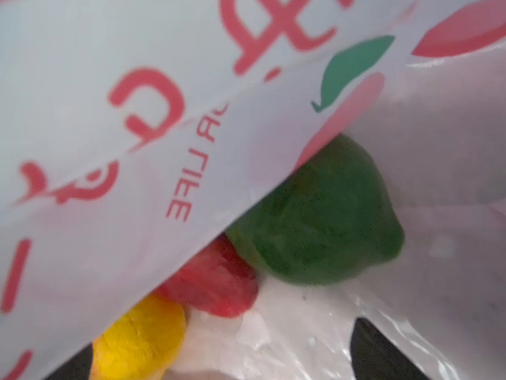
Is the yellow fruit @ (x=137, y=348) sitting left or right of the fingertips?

Left for the yellow fruit @ (x=137, y=348).

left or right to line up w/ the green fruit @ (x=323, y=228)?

The green fruit @ (x=323, y=228)? right.

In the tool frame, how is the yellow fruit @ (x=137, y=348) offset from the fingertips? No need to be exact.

It's 4 centimeters left, 6 centimeters down and 4 centimeters forward.

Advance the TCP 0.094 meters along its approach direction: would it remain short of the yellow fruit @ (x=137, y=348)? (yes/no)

No

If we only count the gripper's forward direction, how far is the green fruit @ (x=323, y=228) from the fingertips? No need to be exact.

3 centimeters along the approach axis.

